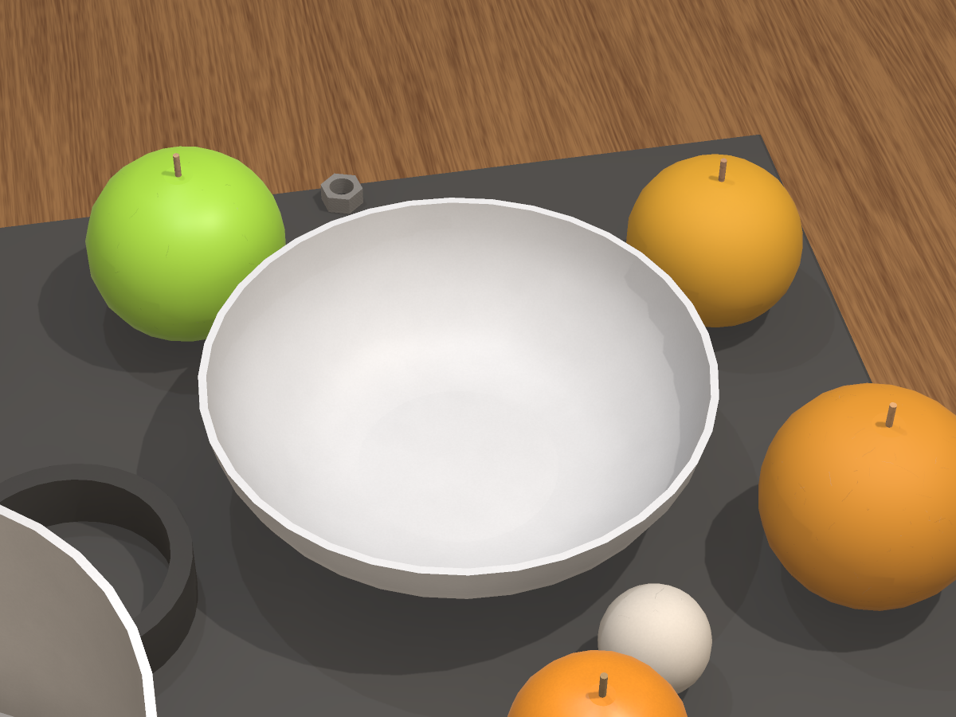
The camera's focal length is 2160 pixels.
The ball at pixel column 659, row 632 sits 73.6 cm from the camera.
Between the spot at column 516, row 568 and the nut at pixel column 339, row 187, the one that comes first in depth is the spot at column 516, row 568.
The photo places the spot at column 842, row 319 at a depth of 89.7 cm.
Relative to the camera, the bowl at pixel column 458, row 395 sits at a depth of 85.8 cm.
